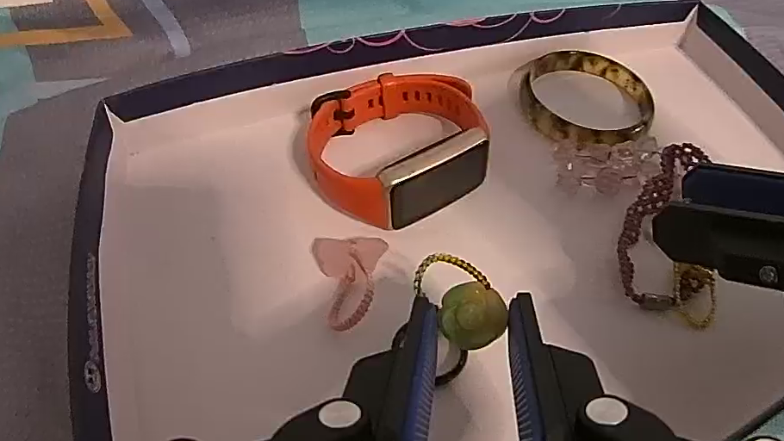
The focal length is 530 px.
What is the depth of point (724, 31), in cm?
25.2
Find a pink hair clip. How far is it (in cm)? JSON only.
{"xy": [351, 261], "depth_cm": 16.5}
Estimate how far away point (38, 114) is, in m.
0.196
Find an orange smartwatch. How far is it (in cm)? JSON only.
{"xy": [413, 187], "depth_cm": 16.9}
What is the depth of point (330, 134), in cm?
20.1
